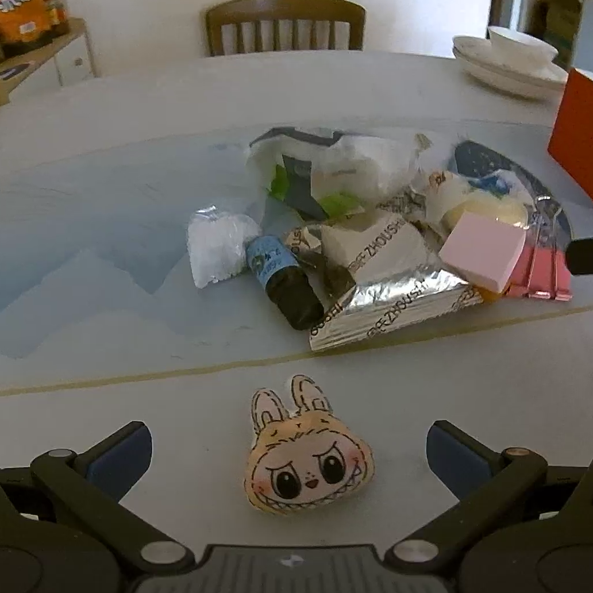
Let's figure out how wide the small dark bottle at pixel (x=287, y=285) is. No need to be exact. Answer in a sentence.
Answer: The breadth of the small dark bottle at pixel (x=287, y=285) is about 24 mm.
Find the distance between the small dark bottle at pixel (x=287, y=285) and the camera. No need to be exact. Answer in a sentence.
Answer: The small dark bottle at pixel (x=287, y=285) sits 236 mm from the camera.
